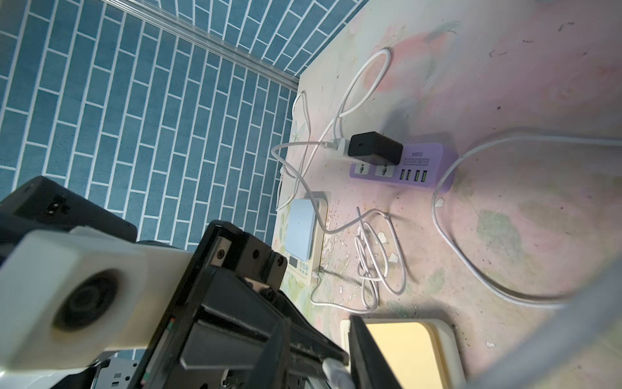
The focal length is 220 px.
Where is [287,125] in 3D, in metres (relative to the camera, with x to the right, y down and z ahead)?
(-0.100, -0.268, 0.829)

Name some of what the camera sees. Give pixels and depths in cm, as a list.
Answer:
- purple power strip (403, 165): 28.1 cm

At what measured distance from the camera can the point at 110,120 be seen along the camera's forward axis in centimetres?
57.5

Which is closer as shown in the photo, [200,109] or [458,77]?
[458,77]

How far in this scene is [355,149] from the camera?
0.286 meters

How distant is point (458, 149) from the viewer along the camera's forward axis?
0.254 metres

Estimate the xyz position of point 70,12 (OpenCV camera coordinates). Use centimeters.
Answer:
(-58.4, -42.4, 52.6)

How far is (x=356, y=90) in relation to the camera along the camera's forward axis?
0.454 metres

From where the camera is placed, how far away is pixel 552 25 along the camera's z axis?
0.654ft

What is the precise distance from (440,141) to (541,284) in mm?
167

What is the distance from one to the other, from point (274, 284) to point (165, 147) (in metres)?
0.658

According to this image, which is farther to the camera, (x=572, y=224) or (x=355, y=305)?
(x=355, y=305)

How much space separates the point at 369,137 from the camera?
0.879 ft

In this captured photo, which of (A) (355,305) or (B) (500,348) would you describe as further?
(A) (355,305)

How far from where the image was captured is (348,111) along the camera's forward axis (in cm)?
46.1

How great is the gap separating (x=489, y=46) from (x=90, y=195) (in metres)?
0.851

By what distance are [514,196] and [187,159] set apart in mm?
751

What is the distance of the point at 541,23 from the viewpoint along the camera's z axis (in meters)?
0.207
